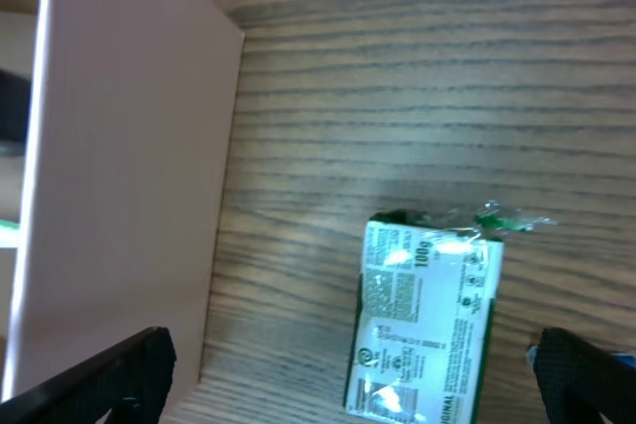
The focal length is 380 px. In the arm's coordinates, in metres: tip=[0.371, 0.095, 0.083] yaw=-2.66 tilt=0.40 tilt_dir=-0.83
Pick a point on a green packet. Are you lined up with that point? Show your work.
Green packet: pixel (431, 259)
Spot straight below the gripper: (367, 287)
Offset right in the image ≈ 0.027 m
Offset up in the image ≈ 0.012 m
Image right, in the arm's axes = (cos(yaw), sin(yaw)) = (cos(-2.66), sin(-2.66)) = (-0.886, -0.463)
Image up, in the arm's axes = (-sin(yaw), cos(yaw)) = (0.463, -0.886)
Move = offset right × image right + offset up × image up = 0.027 × (-0.886, -0.463) + 0.012 × (0.463, -0.886) = (-0.018, -0.023) m
Goal = tip + move = (0.371, 0.095) + (-0.018, -0.023) = (0.353, 0.072) m
Length of the move = √((-0.018)² + (-0.023)²) = 0.029 m
Lined up (within 0.02 m)? 0.029 ≥ 0.02, so no
